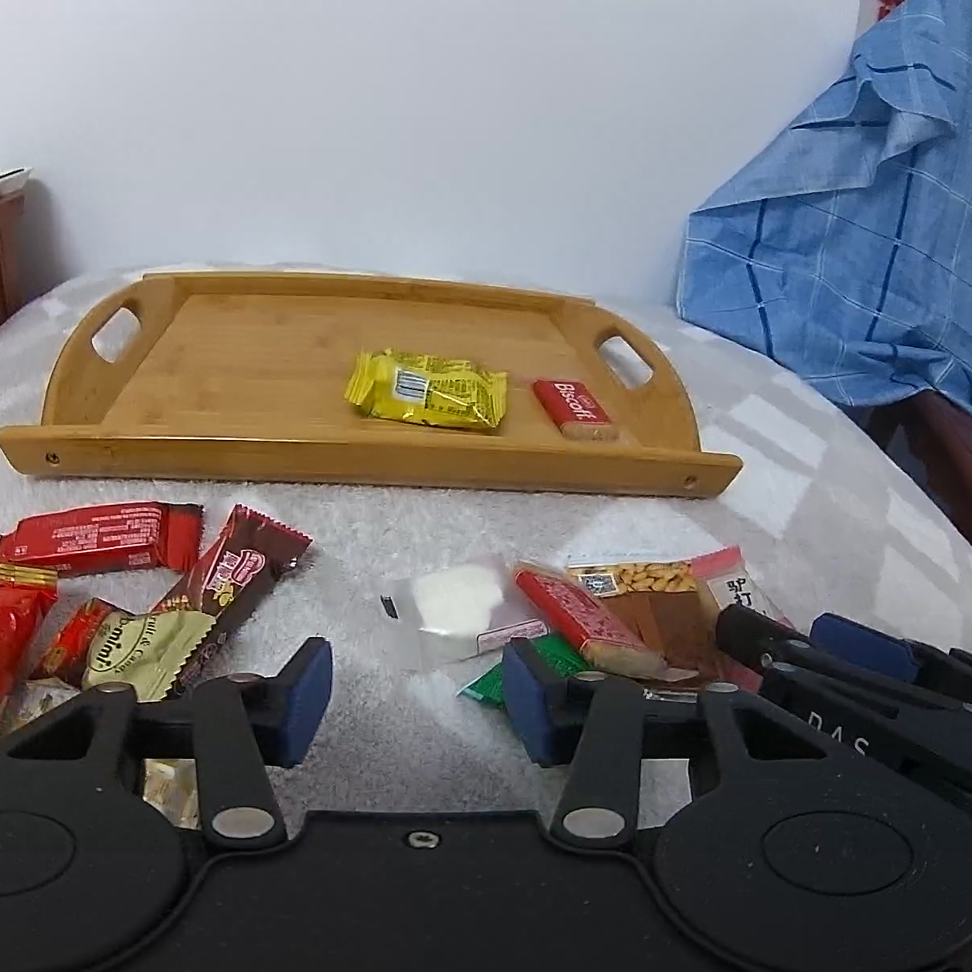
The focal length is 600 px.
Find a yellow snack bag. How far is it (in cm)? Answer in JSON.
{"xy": [391, 385], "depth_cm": 30.6}
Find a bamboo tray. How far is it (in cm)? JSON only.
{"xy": [231, 377], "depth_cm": 33.7}
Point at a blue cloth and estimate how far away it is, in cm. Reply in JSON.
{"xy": [889, 248], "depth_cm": 56.2}
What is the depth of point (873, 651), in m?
0.177
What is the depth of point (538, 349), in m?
0.423
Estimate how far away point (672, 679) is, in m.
0.189
